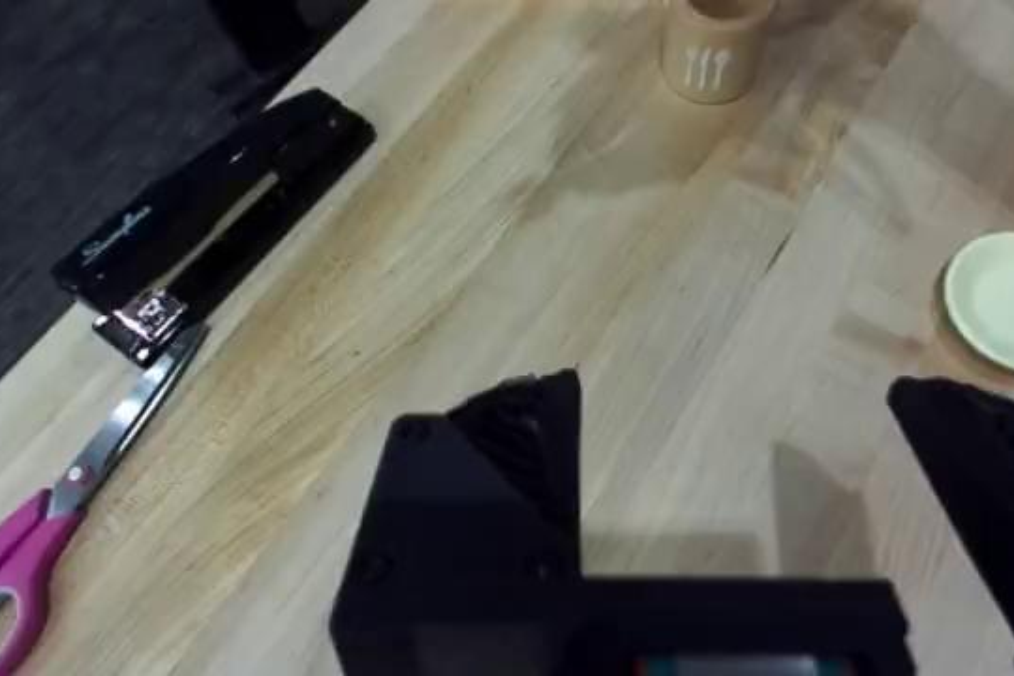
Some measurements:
(1) How wide does the black stapler at pixel (x=160, y=263) measure? Use a full sentence.
Solution: A gripper closing on the black stapler at pixel (x=160, y=263) needs an opening of about 6.1 cm.
(2) Could you tell me how long the black stapler at pixel (x=160, y=263) is in the real world? Use a full sentence.
Solution: Lengthwise, the black stapler at pixel (x=160, y=263) comes in at around 17.1 cm.
